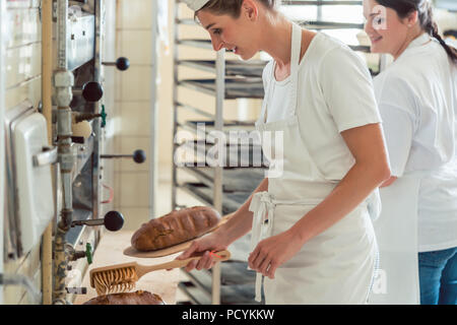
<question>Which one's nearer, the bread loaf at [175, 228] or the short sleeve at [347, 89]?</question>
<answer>the short sleeve</answer>
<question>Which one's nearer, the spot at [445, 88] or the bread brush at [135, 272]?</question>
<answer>the bread brush at [135, 272]</answer>
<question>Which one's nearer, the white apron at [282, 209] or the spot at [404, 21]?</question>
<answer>the white apron at [282, 209]</answer>
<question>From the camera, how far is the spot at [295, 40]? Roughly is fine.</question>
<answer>7 ft</answer>
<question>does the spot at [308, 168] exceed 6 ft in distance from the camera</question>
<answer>yep</answer>
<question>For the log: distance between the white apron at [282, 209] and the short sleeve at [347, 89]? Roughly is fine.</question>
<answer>1 ft</answer>
